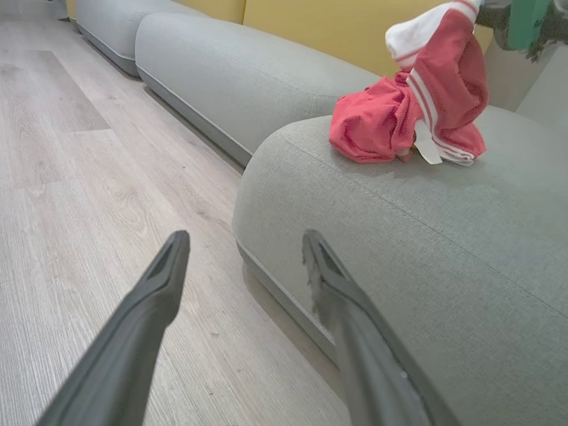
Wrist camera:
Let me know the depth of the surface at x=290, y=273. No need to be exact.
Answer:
Its depth is about 48 centimetres.
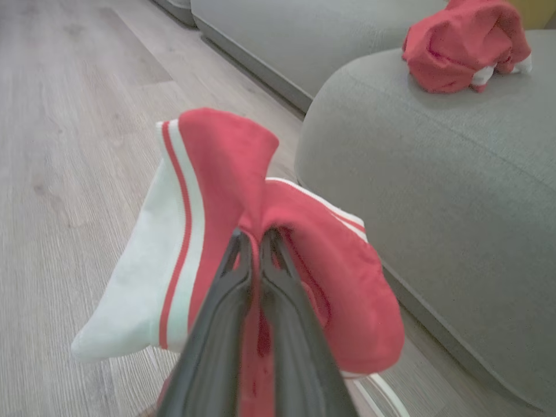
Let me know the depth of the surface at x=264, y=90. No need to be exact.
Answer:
Its depth is about 112 centimetres.
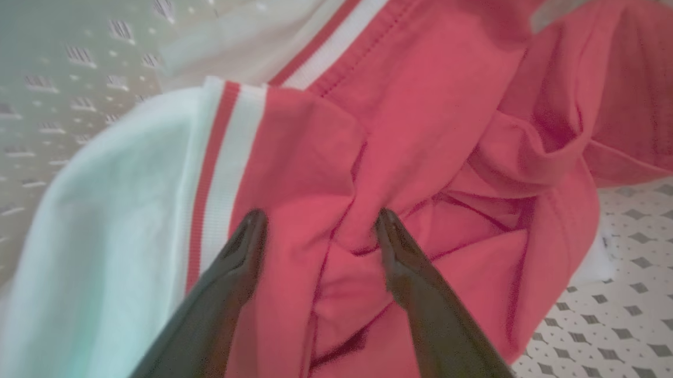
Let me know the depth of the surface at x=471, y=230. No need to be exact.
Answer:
Its depth is about 13 centimetres.
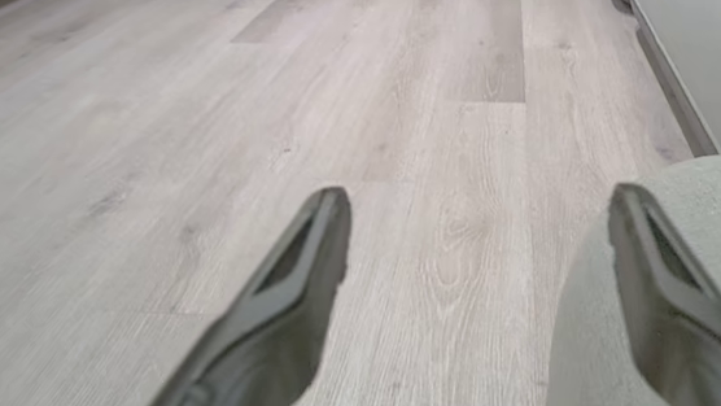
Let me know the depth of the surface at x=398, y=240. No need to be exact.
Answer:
Its depth is about 96 centimetres.
